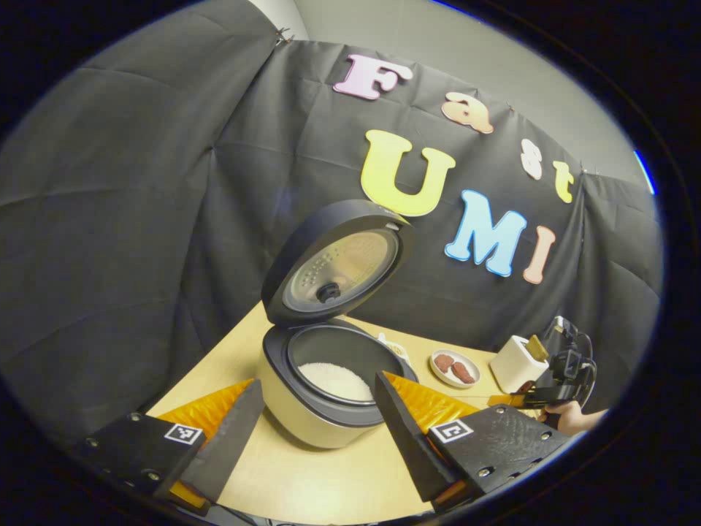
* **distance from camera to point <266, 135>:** 70.2 centimeters
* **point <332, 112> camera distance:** 70.8 centimeters
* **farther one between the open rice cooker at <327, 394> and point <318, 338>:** Point <318, 338>
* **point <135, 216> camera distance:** 43.7 centimeters
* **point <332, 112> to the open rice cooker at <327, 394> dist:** 95.0 centimeters
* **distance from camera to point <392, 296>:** 90.3 centimeters
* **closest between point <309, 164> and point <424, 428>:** Point <424, 428>
